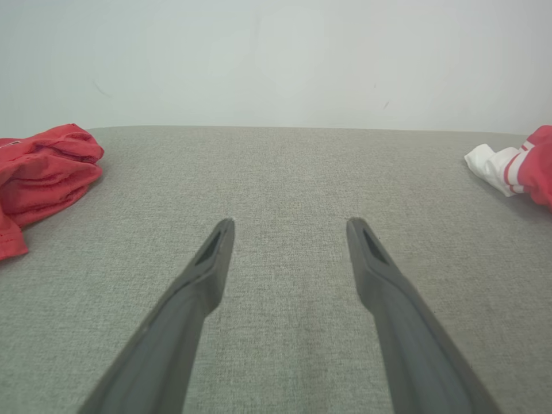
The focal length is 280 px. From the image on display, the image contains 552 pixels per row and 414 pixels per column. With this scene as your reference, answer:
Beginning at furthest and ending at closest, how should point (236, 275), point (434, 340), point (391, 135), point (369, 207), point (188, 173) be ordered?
point (391, 135) → point (188, 173) → point (369, 207) → point (236, 275) → point (434, 340)

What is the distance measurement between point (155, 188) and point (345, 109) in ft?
1.51

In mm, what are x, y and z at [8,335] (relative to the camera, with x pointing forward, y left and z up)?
(166, 167, -80)

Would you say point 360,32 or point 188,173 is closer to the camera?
point 188,173

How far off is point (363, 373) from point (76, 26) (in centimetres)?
70.1

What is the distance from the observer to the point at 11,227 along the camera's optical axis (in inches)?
8.33

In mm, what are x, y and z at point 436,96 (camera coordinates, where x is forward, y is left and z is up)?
(585, -346, 238)

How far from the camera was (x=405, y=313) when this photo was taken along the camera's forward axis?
6.9 centimetres

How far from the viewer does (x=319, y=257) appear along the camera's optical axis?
207mm

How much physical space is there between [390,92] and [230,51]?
33.6 cm

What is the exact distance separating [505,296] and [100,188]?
0.36 metres

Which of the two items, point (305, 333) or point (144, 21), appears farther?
point (144, 21)

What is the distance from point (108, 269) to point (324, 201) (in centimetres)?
18.3

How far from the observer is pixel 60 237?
228 mm

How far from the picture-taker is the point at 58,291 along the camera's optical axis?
0.619 ft

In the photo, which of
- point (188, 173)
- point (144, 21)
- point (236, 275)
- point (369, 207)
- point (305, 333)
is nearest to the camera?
point (305, 333)

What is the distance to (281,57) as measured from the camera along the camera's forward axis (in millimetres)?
546

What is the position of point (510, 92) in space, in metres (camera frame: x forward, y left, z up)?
(0.576, -0.514, 0.252)

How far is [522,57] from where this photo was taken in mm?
538

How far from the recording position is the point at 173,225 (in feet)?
0.78

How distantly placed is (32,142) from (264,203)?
21.2 cm

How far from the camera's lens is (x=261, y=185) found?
11.03 inches

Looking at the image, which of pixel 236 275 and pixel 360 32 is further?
pixel 360 32
